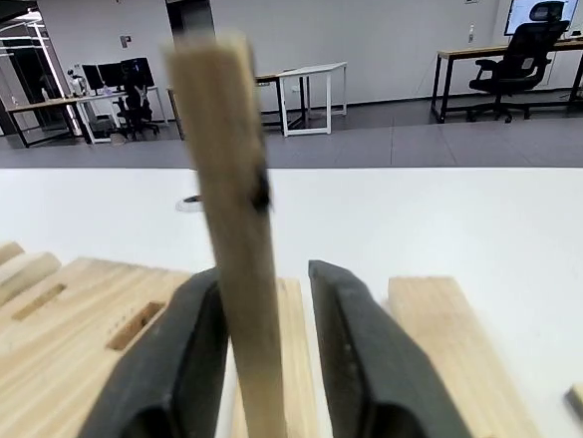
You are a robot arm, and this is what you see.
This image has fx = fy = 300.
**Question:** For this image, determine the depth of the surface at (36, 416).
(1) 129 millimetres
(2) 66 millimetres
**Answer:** 1

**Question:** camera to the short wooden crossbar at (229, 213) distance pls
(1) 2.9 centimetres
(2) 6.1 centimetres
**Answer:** 2

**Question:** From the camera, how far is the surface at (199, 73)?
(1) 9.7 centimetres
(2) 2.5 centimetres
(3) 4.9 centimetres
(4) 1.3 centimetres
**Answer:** 3

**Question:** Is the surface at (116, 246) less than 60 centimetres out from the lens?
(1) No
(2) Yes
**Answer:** 2

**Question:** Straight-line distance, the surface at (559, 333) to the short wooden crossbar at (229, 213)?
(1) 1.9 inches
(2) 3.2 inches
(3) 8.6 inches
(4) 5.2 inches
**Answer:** 3

